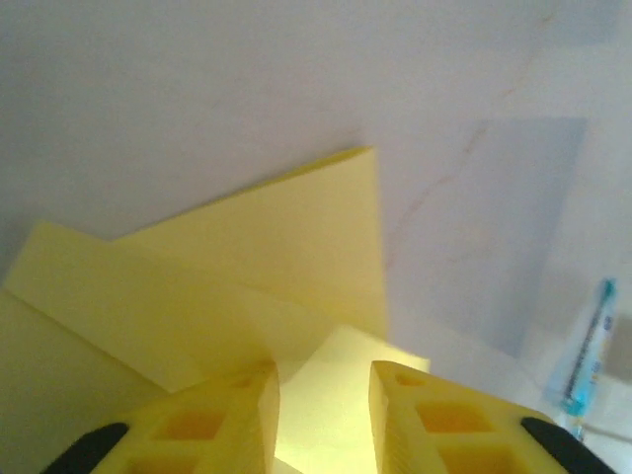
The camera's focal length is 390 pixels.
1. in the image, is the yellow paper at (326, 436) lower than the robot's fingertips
yes
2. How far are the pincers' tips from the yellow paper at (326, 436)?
approx. 4.5 cm
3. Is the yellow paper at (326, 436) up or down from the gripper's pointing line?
down
